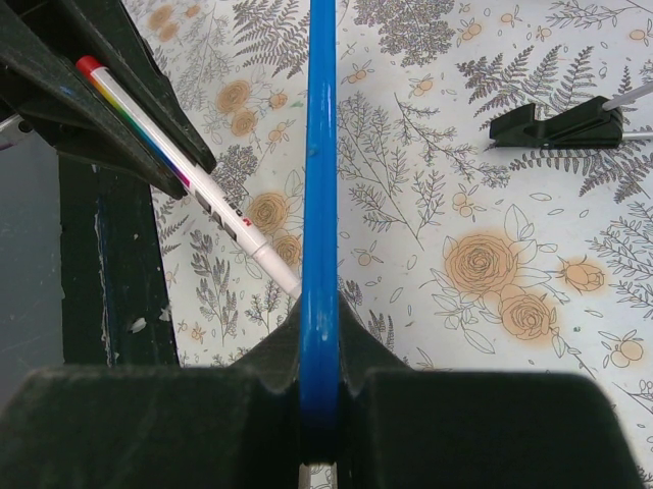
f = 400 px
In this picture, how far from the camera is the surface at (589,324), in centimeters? 22 cm
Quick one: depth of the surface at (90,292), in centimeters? 38 cm
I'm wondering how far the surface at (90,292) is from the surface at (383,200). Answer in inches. 11 in
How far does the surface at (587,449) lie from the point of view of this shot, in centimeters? 4 cm
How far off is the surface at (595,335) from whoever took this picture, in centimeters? 22 cm
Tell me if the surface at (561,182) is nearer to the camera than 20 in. Yes
